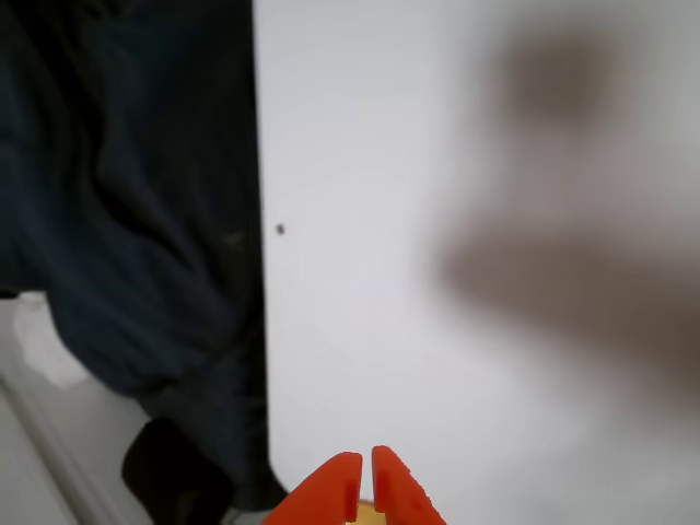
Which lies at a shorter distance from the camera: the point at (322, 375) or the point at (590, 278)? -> The point at (590, 278) is closer.
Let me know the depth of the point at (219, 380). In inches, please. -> The depth is 21.8 inches.
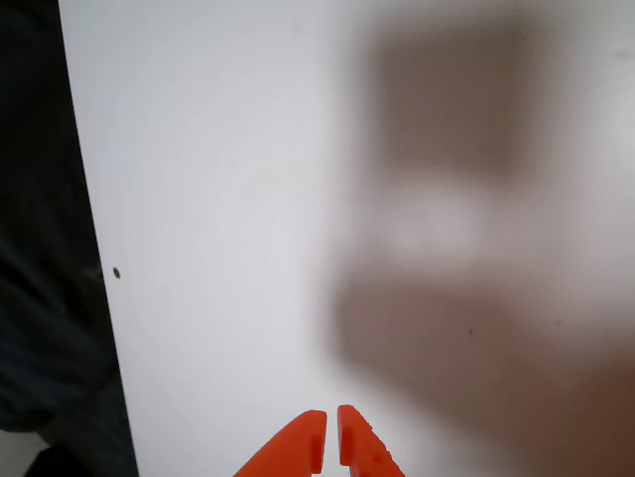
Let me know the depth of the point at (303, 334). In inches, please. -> The depth is 5.1 inches.
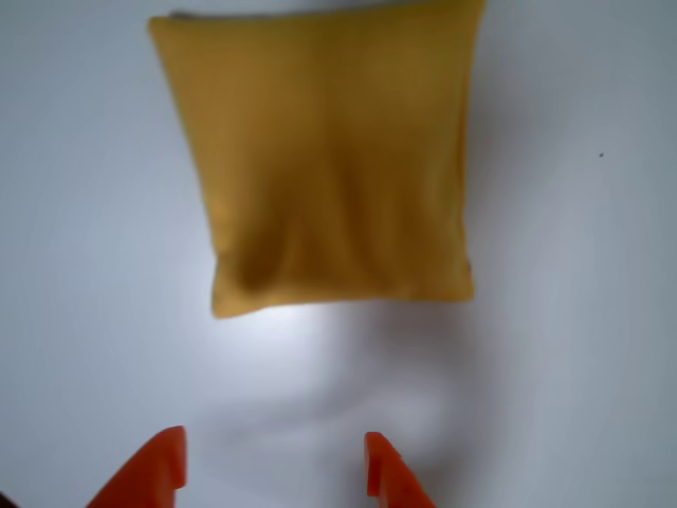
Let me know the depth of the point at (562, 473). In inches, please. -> The depth is 8.1 inches.
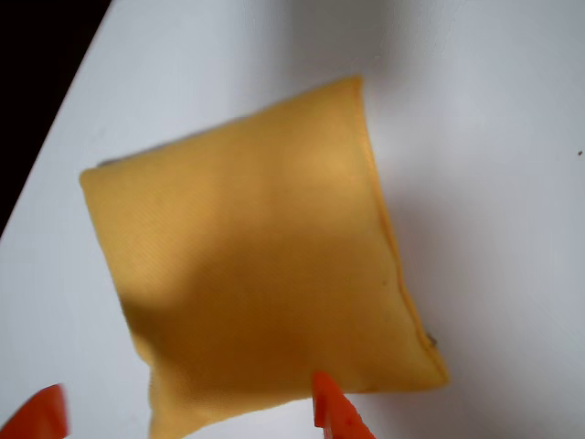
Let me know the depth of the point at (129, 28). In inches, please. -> The depth is 4.5 inches.
